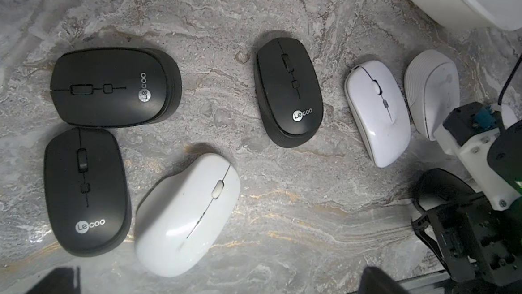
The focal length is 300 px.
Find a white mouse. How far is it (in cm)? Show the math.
Pixel: (188, 215)
Edges: (155, 186), (215, 240)
Size in the image = √((215 - 155)² + (240 - 186)²) = 81 px
Physical size ≈ 6.8 cm
Distance = focal length × physical size / size in the image = 300 × 6.8 / 81 = 25.2 cm
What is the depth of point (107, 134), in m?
0.237
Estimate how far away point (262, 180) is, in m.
0.301
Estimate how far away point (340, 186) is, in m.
0.331
